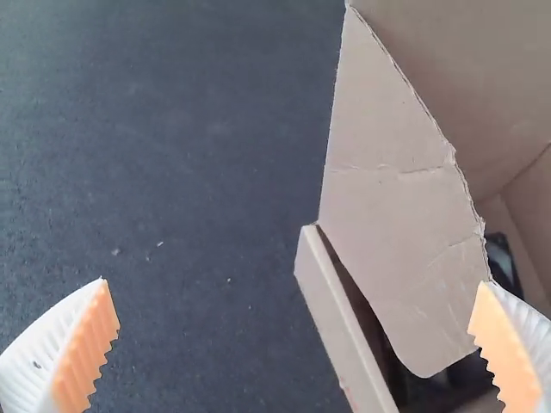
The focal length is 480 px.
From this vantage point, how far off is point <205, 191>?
32.0 cm
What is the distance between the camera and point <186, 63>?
36.4 cm
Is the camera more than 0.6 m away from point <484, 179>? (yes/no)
No
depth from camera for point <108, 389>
26.2 cm
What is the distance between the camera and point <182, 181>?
32.1 cm
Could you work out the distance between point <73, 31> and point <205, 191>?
23.1 cm
